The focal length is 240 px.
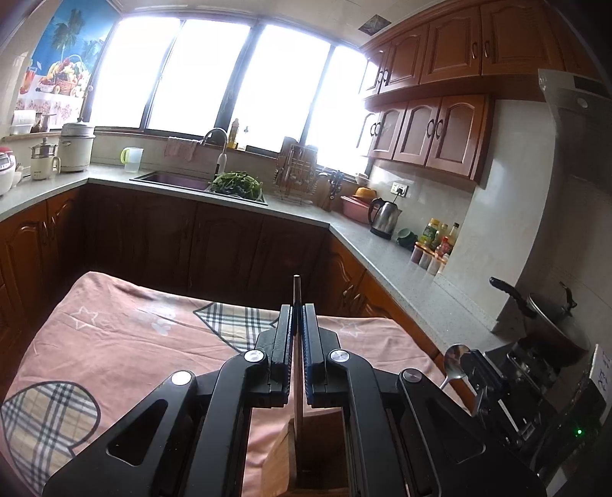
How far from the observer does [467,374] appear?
0.146 m

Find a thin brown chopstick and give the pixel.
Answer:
(297, 298)

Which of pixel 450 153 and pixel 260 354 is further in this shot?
pixel 450 153

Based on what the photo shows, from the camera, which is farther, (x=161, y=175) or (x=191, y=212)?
(x=161, y=175)

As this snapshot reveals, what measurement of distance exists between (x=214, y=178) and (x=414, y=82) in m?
1.340

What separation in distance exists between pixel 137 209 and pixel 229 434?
1308 mm

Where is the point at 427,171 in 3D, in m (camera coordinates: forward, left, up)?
(1.057, -0.706, 0.422)

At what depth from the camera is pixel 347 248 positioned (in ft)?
3.464

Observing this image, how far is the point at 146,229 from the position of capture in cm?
109.1

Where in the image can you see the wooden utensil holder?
[285,455]

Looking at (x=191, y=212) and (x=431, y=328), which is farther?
(x=191, y=212)

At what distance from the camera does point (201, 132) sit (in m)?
1.607

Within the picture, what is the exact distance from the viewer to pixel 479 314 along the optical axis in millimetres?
635

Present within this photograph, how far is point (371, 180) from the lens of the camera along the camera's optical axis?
1939 millimetres

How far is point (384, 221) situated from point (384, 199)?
42.6 cm

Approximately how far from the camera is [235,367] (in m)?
0.072

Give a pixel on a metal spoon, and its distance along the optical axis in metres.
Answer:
(455, 359), 0.168 metres

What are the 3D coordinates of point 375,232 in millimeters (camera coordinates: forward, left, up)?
(1414, -505, 116)

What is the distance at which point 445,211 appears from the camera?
113.8 cm

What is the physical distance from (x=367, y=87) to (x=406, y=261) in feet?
4.209
